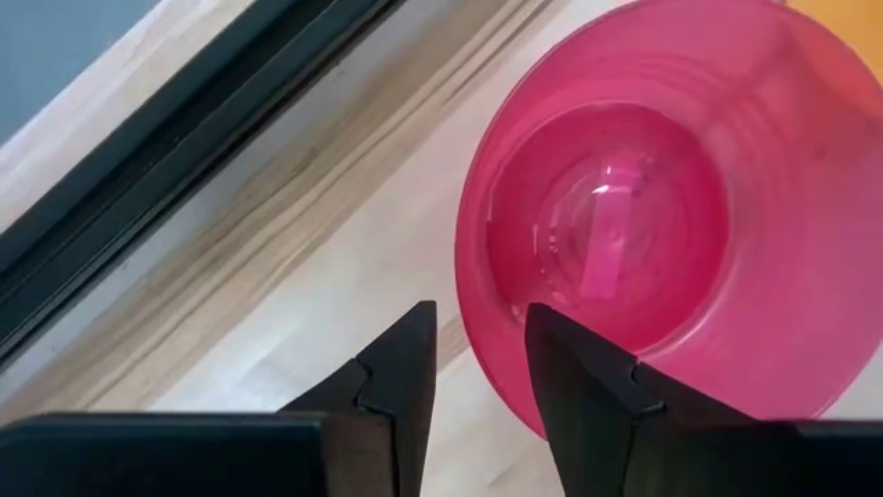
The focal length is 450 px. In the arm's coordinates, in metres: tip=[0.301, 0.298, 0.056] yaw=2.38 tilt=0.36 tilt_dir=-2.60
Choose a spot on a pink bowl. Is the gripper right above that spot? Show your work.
Pink bowl: pixel (672, 200)
Where the gripper would land: (465, 311)
Gap right in the image ≈ 0.070 m
Gap up in the image ≈ 0.037 m
Image right, in the arm's axes = (cos(yaw), sin(yaw)) = (cos(2.38), sin(2.38)) = (-0.724, 0.690)
Image up, in the arm's axes = (-sin(yaw), cos(yaw)) = (-0.690, -0.724)
Move = gap right × image right + gap up × image up = 0.070 × (-0.724, 0.690) + 0.037 × (-0.690, -0.724) = (-0.076, 0.022) m
New position = tip + move = (0.301, 0.298) + (-0.076, 0.022) = (0.225, 0.320) m
Distance to move = √((-0.076)² + 0.022²) = 0.079 m
Lined up (within 0.02 m)? 0.079 ≥ 0.02, so no
